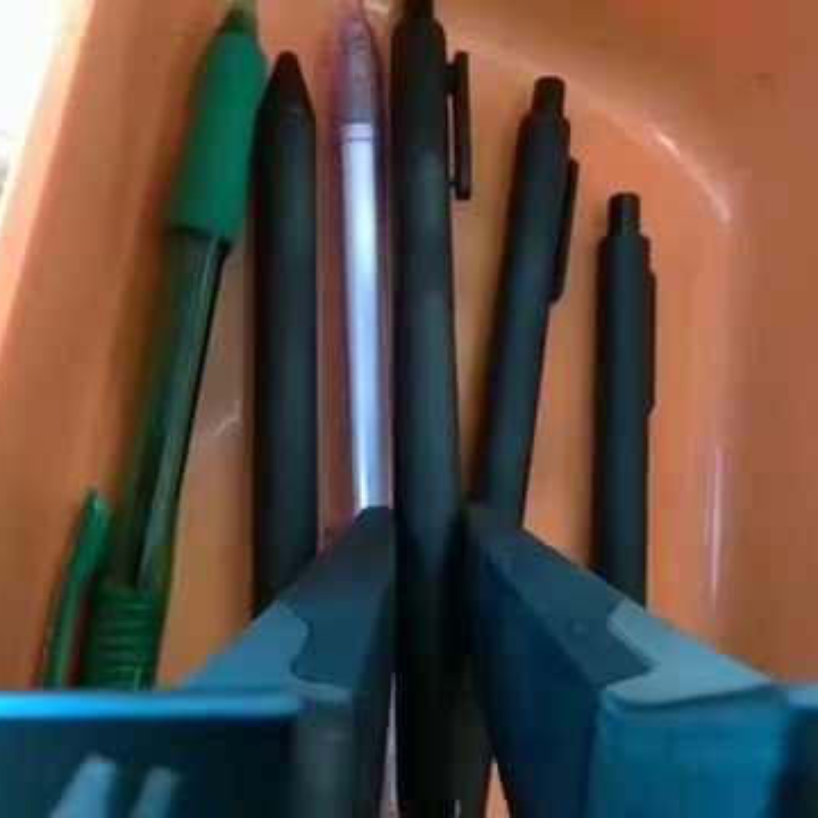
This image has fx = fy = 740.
| required vertical end effector shift to the green pen at (196, 298), wrist frame (centimeters; positive means down) | -3 |
| required vertical end effector shift to the black pen at (419, 273), wrist frame (centimeters; count down as positive) | -4 |
| required lateral move for the green pen at (196, 298) | left |
